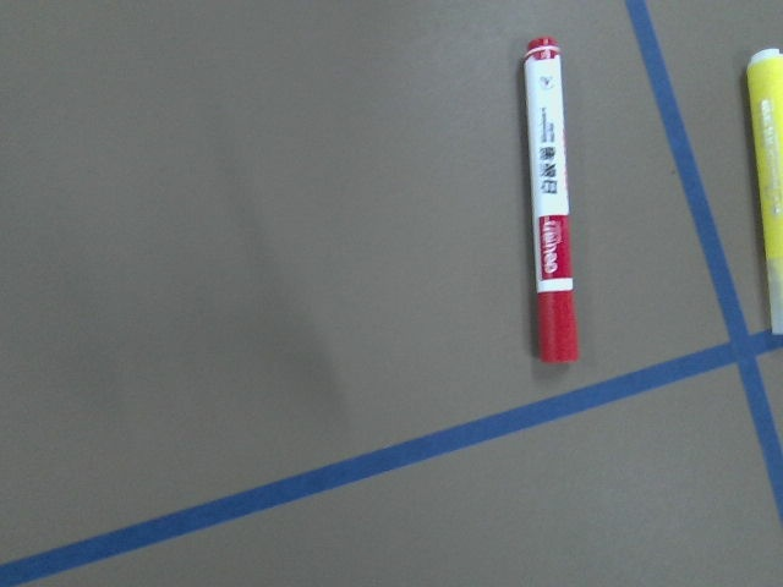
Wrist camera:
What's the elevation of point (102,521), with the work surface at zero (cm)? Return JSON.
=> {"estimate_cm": 0}
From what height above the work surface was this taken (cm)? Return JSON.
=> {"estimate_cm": 25}
